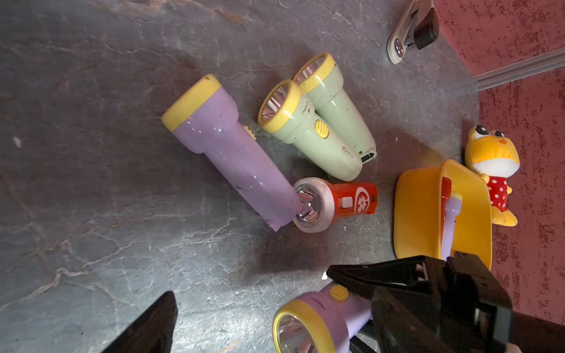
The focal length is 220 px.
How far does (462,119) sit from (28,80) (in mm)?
746

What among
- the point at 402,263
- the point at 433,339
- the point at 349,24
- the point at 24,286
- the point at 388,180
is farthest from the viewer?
the point at 388,180

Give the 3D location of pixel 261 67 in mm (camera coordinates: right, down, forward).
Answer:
(-21, -98, 211)

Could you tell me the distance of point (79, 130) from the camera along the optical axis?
12.8cm

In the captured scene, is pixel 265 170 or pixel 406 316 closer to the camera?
pixel 406 316

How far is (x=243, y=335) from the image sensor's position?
0.607ft

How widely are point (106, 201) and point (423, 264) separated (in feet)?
0.751

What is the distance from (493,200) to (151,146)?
65.6 centimetres

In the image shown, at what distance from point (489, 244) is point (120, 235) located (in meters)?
0.566

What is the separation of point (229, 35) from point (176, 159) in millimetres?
114

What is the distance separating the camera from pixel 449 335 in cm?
13.0

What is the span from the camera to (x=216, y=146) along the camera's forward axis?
14.4 centimetres

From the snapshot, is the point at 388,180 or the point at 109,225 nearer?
the point at 109,225

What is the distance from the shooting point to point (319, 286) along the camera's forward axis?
241 mm

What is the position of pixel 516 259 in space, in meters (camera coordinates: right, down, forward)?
(0.606, 0.201, 0.591)

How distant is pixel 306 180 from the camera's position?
199mm

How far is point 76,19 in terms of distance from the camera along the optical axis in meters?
0.130

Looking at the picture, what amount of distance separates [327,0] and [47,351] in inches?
15.16

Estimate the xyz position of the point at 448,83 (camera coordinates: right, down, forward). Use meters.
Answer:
(0.381, -0.201, 0.518)

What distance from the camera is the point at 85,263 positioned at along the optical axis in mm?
126

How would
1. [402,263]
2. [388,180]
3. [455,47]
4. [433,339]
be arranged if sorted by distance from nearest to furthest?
[433,339] < [402,263] < [388,180] < [455,47]

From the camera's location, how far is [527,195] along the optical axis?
594 millimetres
